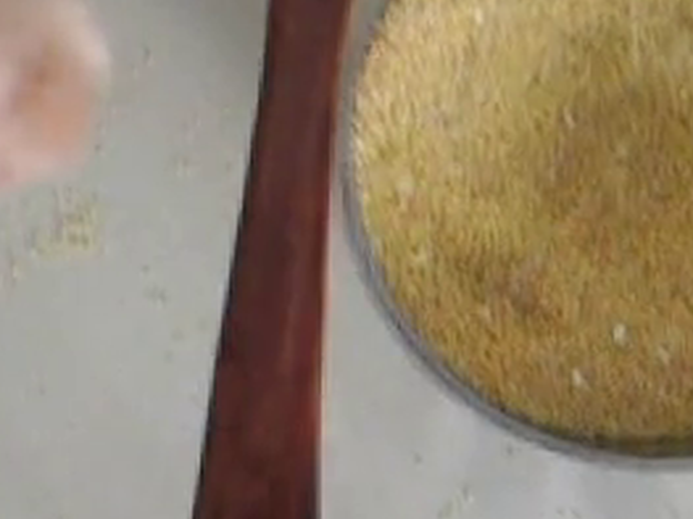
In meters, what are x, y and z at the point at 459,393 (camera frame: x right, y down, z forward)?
(0.024, 0.029, 0.278)

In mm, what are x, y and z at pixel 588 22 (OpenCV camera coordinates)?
(57, -56, 318)

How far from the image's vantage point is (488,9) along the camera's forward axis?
31.0 cm

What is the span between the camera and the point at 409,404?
0.345 metres

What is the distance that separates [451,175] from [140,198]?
9.0 centimetres

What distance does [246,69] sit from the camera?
35.2 cm

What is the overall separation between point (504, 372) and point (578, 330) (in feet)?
0.068

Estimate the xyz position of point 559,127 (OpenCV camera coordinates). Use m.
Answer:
(0.051, -0.032, 0.318)

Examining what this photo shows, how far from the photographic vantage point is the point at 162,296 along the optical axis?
1.129 feet

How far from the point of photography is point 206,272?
1.134ft

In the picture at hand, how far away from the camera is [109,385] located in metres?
0.341

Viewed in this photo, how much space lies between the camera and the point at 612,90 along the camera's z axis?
1.051ft

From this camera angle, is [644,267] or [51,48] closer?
[51,48]

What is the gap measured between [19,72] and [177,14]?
7.57 inches

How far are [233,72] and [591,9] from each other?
0.314 feet

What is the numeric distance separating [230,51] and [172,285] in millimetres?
66

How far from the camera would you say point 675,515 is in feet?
1.134

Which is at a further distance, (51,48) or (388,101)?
(388,101)

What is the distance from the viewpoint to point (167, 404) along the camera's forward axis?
0.341 m

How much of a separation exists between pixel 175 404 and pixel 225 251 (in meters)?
0.043
